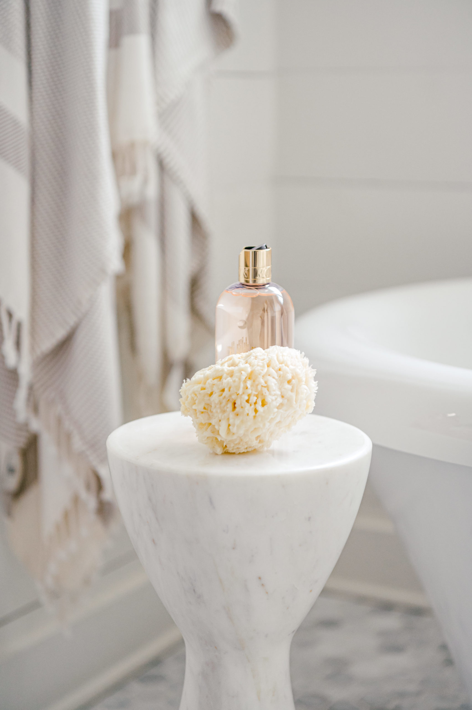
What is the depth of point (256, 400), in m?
1.31
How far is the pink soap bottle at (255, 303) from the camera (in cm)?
137.7
